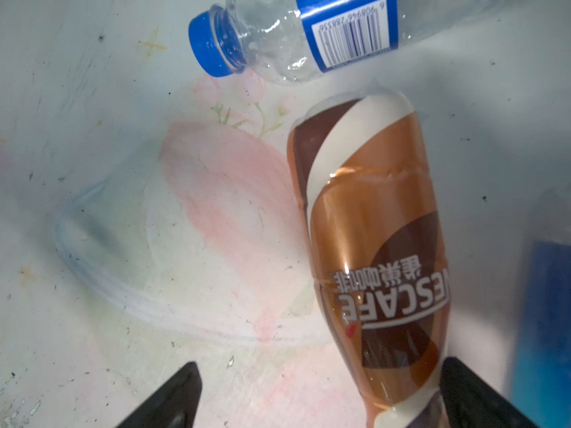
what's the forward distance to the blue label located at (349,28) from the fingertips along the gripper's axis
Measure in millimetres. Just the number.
78

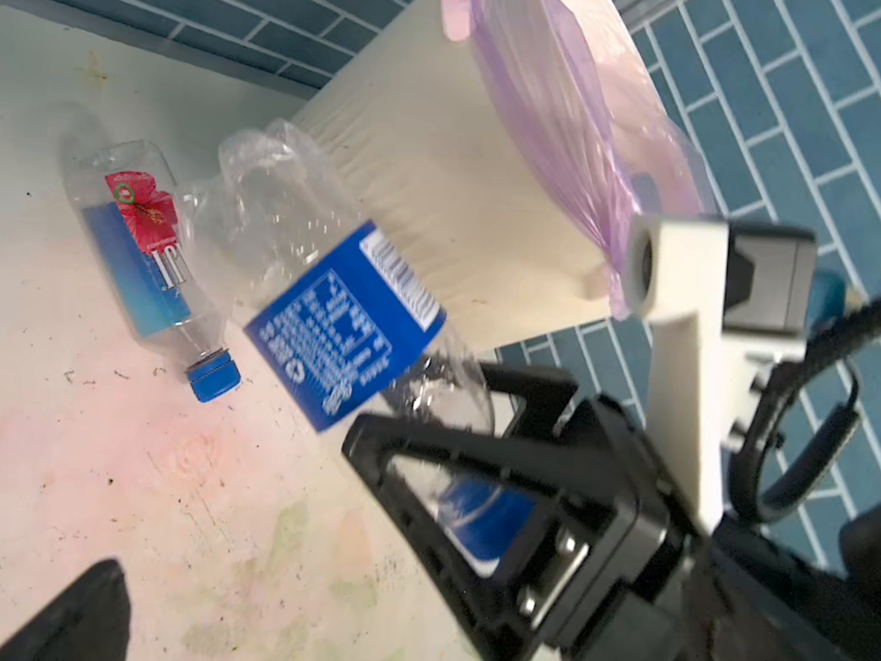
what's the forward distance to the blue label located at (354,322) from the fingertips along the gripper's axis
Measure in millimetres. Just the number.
84

